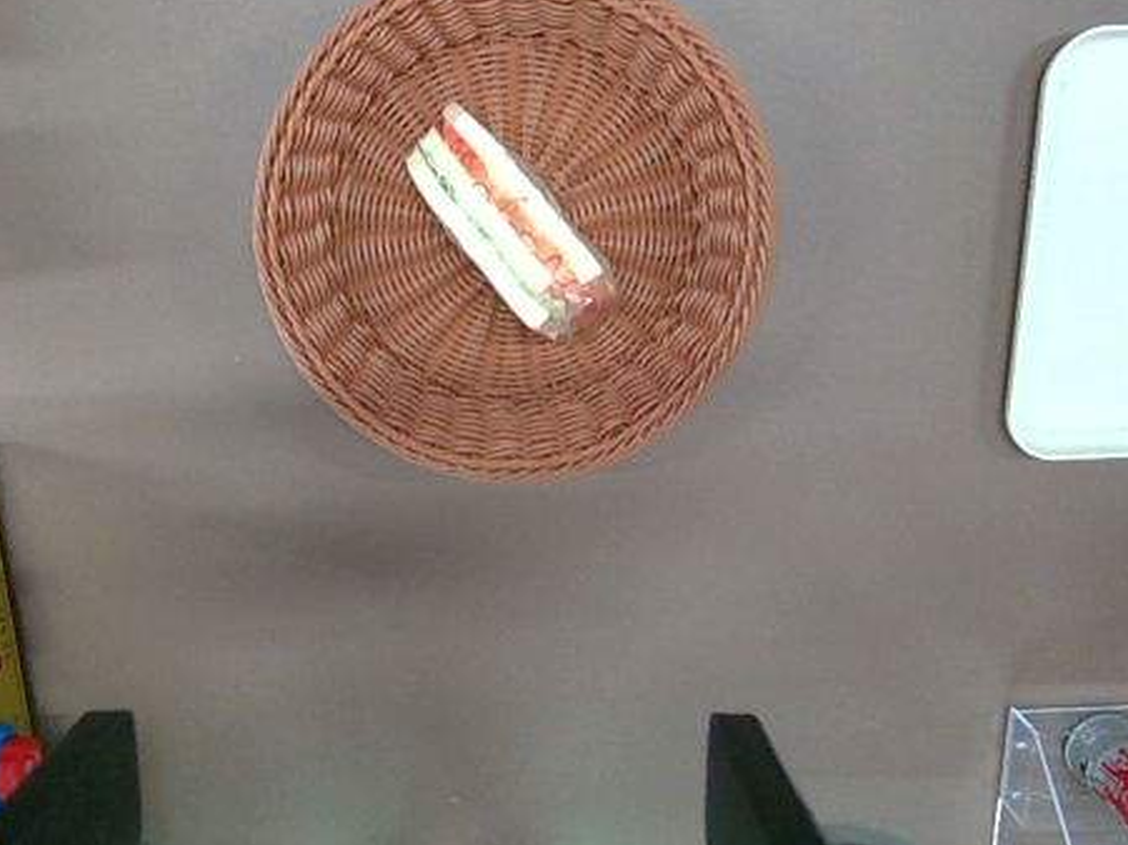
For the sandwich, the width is 52 mm.
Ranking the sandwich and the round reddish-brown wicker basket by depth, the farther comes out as the round reddish-brown wicker basket.
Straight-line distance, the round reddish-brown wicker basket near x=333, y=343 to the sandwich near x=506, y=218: 143 mm.
